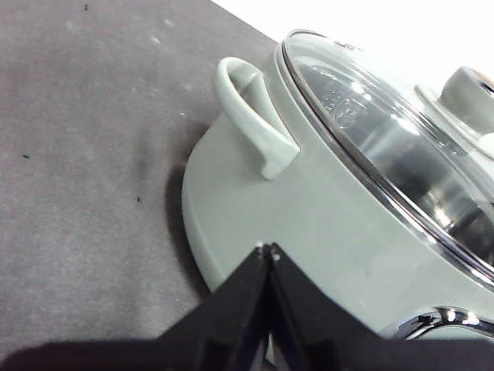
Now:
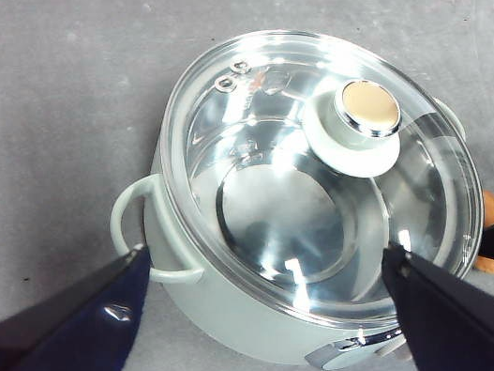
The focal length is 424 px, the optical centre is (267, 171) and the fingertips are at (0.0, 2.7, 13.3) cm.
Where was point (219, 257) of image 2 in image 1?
[332, 131]
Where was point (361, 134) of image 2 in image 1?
[491, 97]
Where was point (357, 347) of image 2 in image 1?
[460, 327]
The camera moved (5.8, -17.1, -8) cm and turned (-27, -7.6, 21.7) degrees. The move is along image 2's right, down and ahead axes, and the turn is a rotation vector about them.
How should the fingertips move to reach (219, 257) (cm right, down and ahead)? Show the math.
In image 1: (332, 131)
Lens distortion: small
Corrected for the turn = (332, 131) rotated by (27, 7.6, -21.7) degrees = (342, -139)
Parallax in y = -139 - 257 = -396 px
Pixels from centre = -139 - 171 = -310 px
Depth = (focal length × move down - pixels from centre × move ahead) / parallax = (424 × (-17.1) - (-310) × (-8)) / (-396) = (-7250.4 - 2480) / (-396) = -9730.4 / (-396) = 24.6 cm
Right of the camera = (x - centre x) × depth / focal length = (219 - 267) × 24.6 / 424 = -2.8 cm
Down from the camera = (y - centre y) × depth / focal length = (257 - 171) × 24.6 / 424 = 5.0 cm
Offset = (right, down, depth) - fingertips = (-2.8, 5.0, 24.6) - (0.0, 2.7, 13.3) = (-2.8, 2.3, 11.3) cm
Between the fingers? no
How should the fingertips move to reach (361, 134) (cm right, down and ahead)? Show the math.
In image 1: (491, 97)
Lens distortion: small
Corrected for the turn = (491, 97) rotated by (27, 7.6, -21.7) degrees = (544, -302)
Parallax in y = -302 - 134 = -436 px
Pixels from centre = -302 - 171 = -473 px
Depth = (focal length × move down - pixels from centre × move ahead) / parallax = (424 × (-17.1) - (-473) × (-8)) / (-436) = (-7250.4 - 3784) / (-436) = -11034.4 / (-436) = 25.3 cm
Right of the camera = (x - centre x) × depth / focal length = (361 - 267) × 25.3 / 424 = 5.6 cm
Down from the camera = (y - centre y) × depth / focal length = (134 - 171) × 25.3 / 424 = -2.2 cm
Offset = (right, down, depth) - fingertips = (5.6, -2.2, 25.3) - (0.0, 2.7, 13.3) = (5.6, -4.9, 12.0) cm
Between the fingers? no
